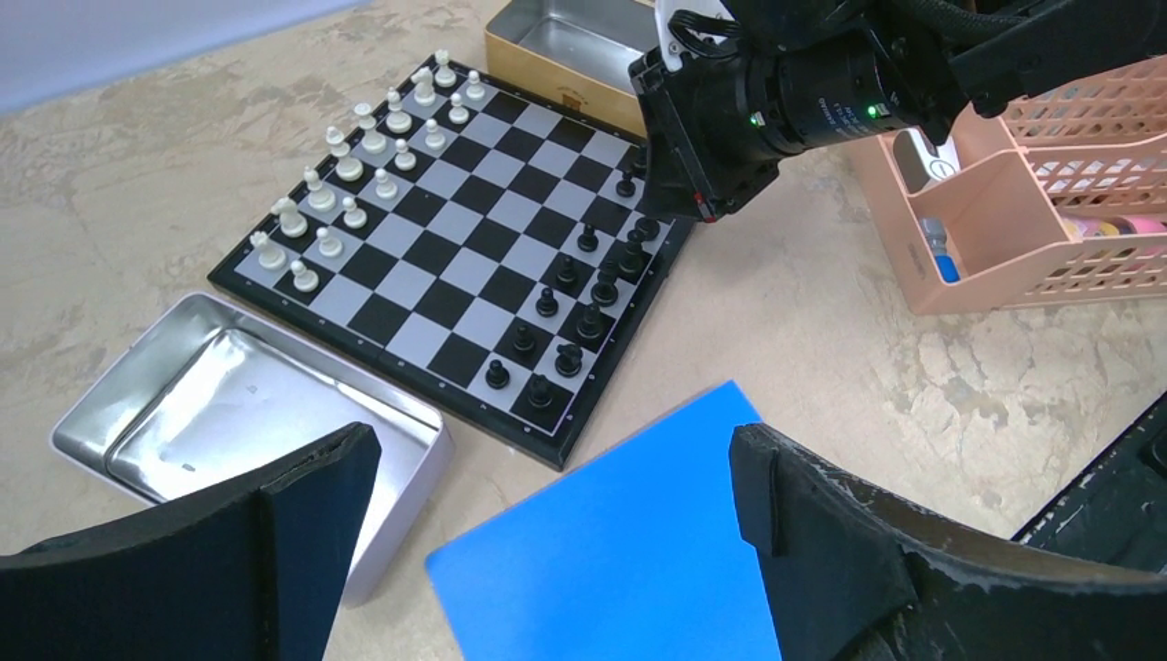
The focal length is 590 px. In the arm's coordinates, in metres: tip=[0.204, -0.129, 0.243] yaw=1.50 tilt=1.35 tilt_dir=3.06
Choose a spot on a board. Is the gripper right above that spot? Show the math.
Board: pixel (419, 306)
Going straight down, the gripper lands at: (556, 572)
Offset right in the picture ≈ -0.100 m
Offset up in the picture ≈ 0.169 m
Picture right, in the arm's axes = (cos(yaw), sin(yaw)) = (cos(1.50), sin(1.50)) = (0.071, 0.997)
Picture up, in the arm's axes = (-sin(yaw), cos(yaw)) = (-0.997, 0.071)
Move = offset right · picture right + offset up · picture up = -0.100 · (0.071, 0.997) + 0.169 · (-0.997, 0.071) = (-0.176, -0.088) m
New position = tip + move = (0.204, -0.129) + (-0.176, -0.088) = (0.028, -0.217) m
Length of the move = √((-0.176)² + (-0.088)²) = 0.197 m
Lined up (within 0.02 m)? 0.197 ≥ 0.02, so no
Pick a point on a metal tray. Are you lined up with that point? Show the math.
Metal tray: pixel (220, 393)
Going straight down, the gripper lands at: (556, 572)
Offset right in the picture ≈ -0.223 m
Offset up in the picture ≈ 0.107 m
Picture right, in the arm's axes = (cos(yaw), sin(yaw)) = (cos(1.50), sin(1.50)) = (0.071, 0.997)
Picture up, in the arm's axes = (-sin(yaw), cos(yaw)) = (-0.997, 0.071)
Move = offset right · picture right + offset up · picture up = -0.223 · (0.071, 0.997) + 0.107 · (-0.997, 0.071) = (-0.123, -0.215) m
New position = tip + move = (0.204, -0.129) + (-0.123, -0.215) = (0.081, -0.344) m
Length of the move = √((-0.123)² + (-0.215)²) = 0.248 m
Lined up (within 0.02 m)? 0.248 ≥ 0.02, so no
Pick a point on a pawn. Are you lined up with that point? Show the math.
Pawn: pixel (306, 281)
Going straight down, the gripper lands at: (556, 572)
Offset right in the picture ≈ -0.178 m
Offset up in the picture ≈ 0.184 m
Picture right, in the arm's axes = (cos(yaw), sin(yaw)) = (cos(1.50), sin(1.50)) = (0.071, 0.997)
Picture up, in the arm's axes = (-sin(yaw), cos(yaw)) = (-0.997, 0.071)
Move = offset right · picture right + offset up · picture up = -0.178 · (0.071, 0.997) + 0.184 · (-0.997, 0.071) = (-0.196, -0.164) m
New position = tip + move = (0.204, -0.129) + (-0.196, -0.164) = (0.008, -0.293) m
Length of the move = √((-0.196)² + (-0.164)²) = 0.256 m
Lined up (within 0.02 m)? 0.256 ≥ 0.02, so no
